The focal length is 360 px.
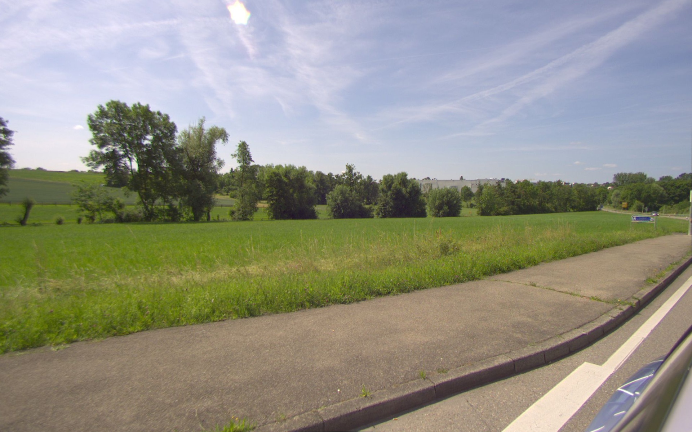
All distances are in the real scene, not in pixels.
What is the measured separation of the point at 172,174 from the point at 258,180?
1653 centimetres

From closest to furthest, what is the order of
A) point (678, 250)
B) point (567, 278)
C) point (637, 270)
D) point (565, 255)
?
point (567, 278)
point (637, 270)
point (565, 255)
point (678, 250)

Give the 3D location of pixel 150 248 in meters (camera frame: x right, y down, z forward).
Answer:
(-8.98, 1.65, 16.86)

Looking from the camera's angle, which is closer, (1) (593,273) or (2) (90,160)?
(1) (593,273)

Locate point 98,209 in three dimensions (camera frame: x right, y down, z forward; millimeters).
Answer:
(-39057, -354, 57678)

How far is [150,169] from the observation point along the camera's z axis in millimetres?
58196

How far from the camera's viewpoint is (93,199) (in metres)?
56.2

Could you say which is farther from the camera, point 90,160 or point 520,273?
point 90,160

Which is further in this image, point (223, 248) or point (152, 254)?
point (223, 248)

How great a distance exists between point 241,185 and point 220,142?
913cm

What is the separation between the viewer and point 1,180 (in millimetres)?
50282

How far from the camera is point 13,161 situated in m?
51.7

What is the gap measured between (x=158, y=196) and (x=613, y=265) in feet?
208

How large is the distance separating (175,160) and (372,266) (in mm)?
62049

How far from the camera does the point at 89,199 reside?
5541cm

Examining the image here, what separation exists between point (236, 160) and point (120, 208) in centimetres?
2202

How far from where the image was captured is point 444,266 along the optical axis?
23.9ft

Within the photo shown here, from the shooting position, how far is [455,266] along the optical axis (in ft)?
23.4

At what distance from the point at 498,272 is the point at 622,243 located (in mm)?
11177

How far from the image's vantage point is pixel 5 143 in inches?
1994

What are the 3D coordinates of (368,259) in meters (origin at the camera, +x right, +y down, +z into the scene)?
(0.63, 1.06, 8.32)

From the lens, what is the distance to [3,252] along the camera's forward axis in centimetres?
1513

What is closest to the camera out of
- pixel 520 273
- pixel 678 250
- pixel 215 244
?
pixel 520 273
